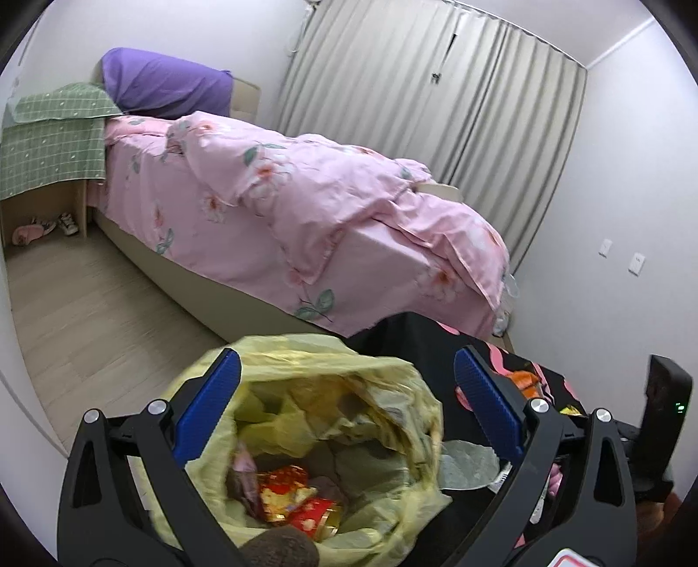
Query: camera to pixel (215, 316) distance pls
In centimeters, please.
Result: 79.9 centimeters
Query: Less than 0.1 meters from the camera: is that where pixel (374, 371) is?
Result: nope
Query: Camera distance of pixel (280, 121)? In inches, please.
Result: 91.6 inches
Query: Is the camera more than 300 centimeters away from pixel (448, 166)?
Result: nope
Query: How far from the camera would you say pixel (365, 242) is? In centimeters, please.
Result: 55.8 centimeters
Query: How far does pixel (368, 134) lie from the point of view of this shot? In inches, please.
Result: 84.4 inches
